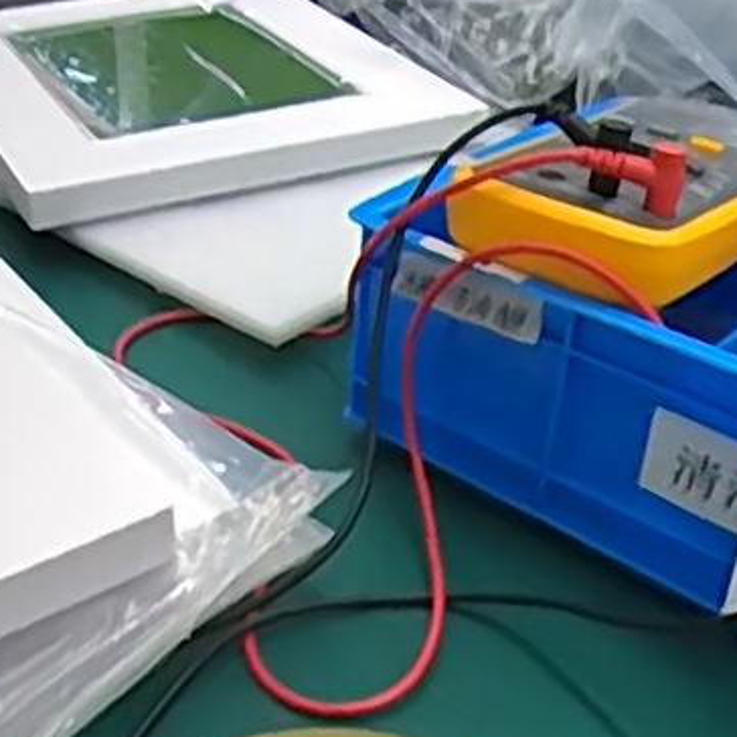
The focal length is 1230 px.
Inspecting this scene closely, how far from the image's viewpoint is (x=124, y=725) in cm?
34.2

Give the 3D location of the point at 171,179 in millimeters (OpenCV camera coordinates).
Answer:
(-94, -90, 576)

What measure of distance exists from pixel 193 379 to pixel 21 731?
0.214m

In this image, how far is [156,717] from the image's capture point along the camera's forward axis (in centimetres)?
35.4

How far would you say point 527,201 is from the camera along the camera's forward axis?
388 millimetres

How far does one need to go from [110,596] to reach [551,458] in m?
0.150

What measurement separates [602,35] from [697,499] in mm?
242

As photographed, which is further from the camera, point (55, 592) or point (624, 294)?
point (624, 294)

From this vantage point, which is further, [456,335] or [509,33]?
[509,33]

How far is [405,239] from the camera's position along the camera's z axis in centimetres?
40.8

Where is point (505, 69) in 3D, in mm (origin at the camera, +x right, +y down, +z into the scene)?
(76, -165, 671)

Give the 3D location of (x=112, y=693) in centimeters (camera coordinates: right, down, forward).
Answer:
(-6.8, 8.6, 33.0)

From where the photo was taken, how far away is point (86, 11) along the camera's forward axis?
0.817 metres

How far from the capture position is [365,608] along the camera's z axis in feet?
1.310

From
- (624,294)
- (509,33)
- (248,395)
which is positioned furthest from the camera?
(509,33)

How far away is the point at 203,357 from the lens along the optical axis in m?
0.516

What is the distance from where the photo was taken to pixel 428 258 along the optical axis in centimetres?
41.3

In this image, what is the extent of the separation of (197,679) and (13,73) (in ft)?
2.318

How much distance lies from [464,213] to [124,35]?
1.420ft

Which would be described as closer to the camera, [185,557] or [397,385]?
[185,557]

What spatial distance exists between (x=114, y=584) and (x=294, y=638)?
68 mm

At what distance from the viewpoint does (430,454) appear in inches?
16.76

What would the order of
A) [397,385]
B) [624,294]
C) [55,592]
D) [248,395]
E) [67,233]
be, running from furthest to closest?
[67,233]
[248,395]
[397,385]
[624,294]
[55,592]
